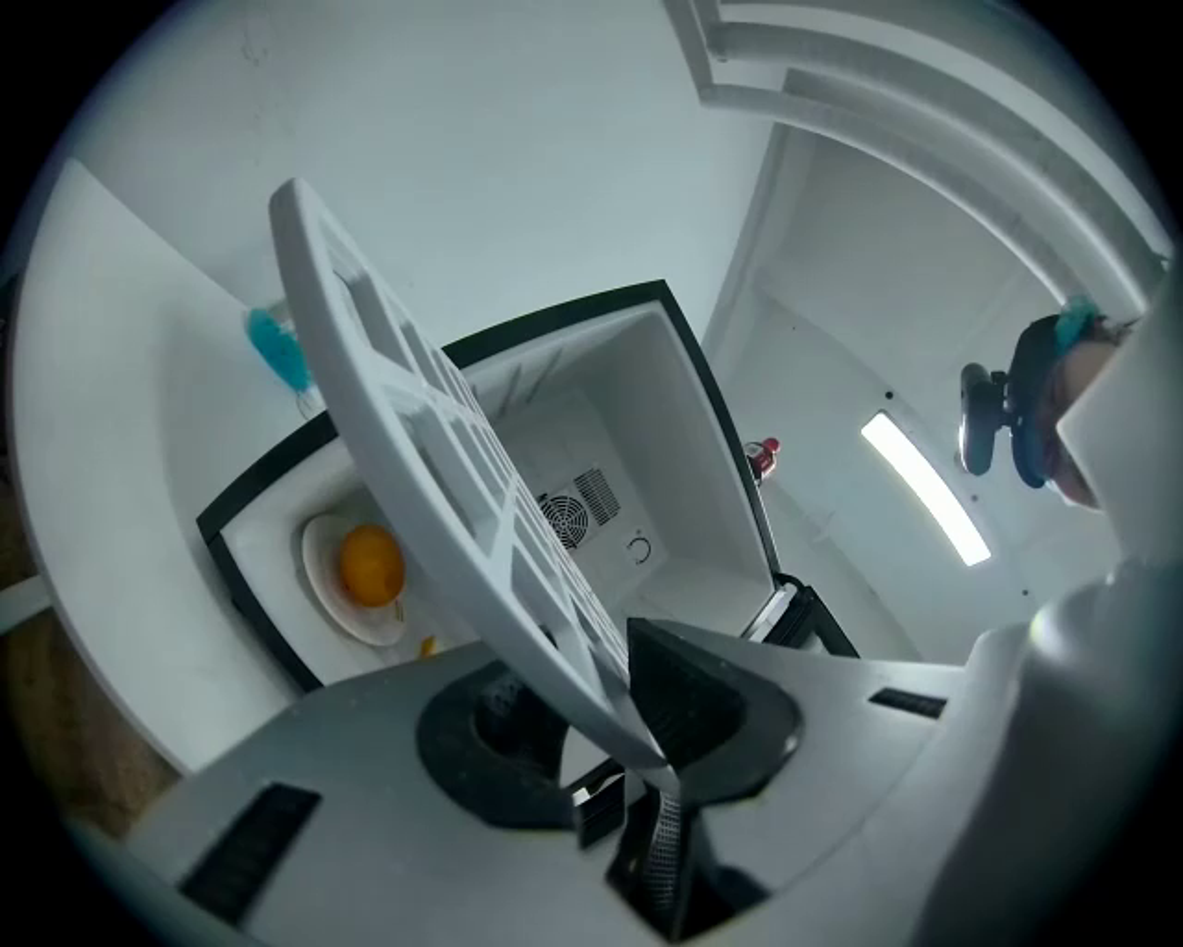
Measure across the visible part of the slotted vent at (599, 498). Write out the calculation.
Physical span ≈ 8.1 cm
Opposite edges: (586, 474), (610, 517)
Span in the image = √((610 − 586)² + (517 − 474)²) = 49 px
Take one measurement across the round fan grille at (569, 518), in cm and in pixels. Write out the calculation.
Physical span ≈ 8.0 cm
Opposite edges: (555, 495), (582, 539)
Span in the image = √((582 − 555)² + (539 − 495)²) = 52 px
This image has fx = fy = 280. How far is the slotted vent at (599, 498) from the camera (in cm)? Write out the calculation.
Distance = focal length × physical span / span in the image = 280 × 8.1 / 49 = 46.3 cm
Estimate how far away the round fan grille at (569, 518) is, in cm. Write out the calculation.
Distance = focal length × physical span / span in the image = 280 × 8.0 / 52 = 43.1 cm
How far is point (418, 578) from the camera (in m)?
0.302
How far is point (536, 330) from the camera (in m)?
0.194
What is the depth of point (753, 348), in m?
2.069
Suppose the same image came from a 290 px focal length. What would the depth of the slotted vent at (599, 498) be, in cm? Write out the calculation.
Distance = focal length × physical span / span in the image = 290 × 8.1 / 49 = 47.9 cm
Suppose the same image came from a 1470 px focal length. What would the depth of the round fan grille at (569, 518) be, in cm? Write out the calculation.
Distance = focal length × physical span / span in the image = 1470 × 8.0 / 52 = 226.2 cm
